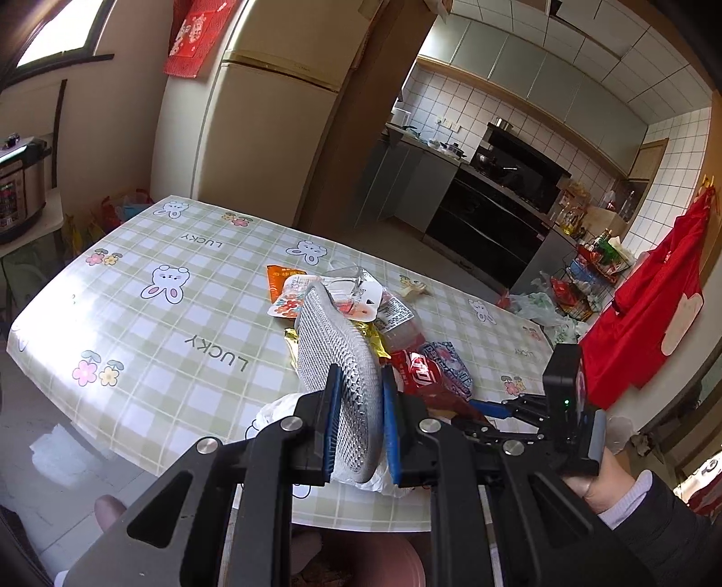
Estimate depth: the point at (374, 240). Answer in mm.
2014 millimetres.
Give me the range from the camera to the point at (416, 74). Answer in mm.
2149 millimetres.
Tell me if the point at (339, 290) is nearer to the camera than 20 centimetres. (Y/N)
N.
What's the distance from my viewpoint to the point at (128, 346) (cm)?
27.1 centimetres.
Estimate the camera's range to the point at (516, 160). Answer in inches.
80.2 inches.
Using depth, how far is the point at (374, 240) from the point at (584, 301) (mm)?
1559 millimetres.
